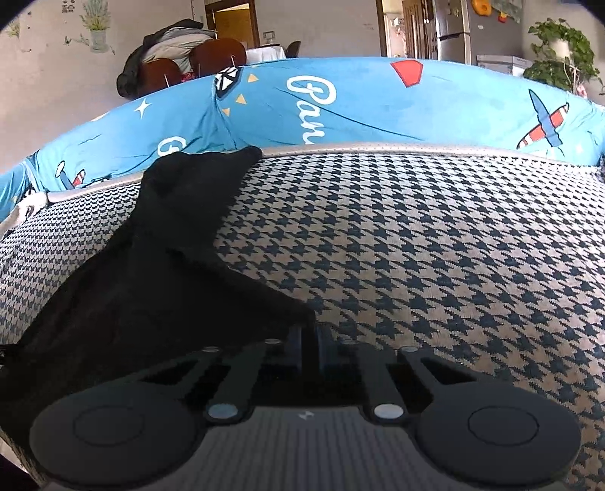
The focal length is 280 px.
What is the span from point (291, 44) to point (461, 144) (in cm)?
200.3

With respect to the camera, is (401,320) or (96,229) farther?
(96,229)

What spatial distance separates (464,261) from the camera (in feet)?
0.695

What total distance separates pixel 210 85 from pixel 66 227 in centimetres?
38.3

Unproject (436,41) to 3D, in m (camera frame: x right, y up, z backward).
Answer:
(1.271, 2.137, -1.868)

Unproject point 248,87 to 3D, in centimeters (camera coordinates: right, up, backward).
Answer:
(-10.0, 31.3, -42.9)

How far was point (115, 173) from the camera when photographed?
523 mm

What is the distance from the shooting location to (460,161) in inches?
14.81

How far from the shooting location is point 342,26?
2862mm

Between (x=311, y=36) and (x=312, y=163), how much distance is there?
3993mm

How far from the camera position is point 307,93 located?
16.58 inches

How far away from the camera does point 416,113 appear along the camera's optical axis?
0.409 m

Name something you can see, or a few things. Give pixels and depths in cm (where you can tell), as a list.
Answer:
- fridge [453, 30]
- blue cartoon-print cover [378, 102]: 41.1 cm
- houndstooth cushion [416, 245]: 23.6 cm
- potted plant [559, 49]
- black garment [169, 264]

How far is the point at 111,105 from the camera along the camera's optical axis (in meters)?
1.277

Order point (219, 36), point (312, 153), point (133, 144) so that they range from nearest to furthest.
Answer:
point (312, 153) < point (133, 144) < point (219, 36)

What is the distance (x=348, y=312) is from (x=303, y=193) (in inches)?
7.21

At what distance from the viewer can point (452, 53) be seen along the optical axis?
1.613 m

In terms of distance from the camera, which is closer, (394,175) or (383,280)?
(383,280)
